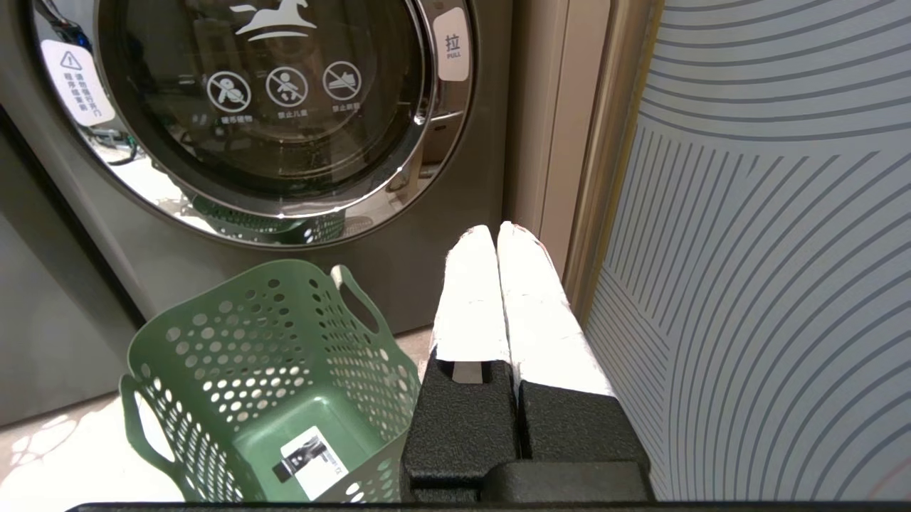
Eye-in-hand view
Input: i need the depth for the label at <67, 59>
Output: The camera sees the label at <67, 59> at a depth of 524 mm.
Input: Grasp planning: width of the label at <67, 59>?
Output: The real-world width of the label at <67, 59> is close to 51 mm.
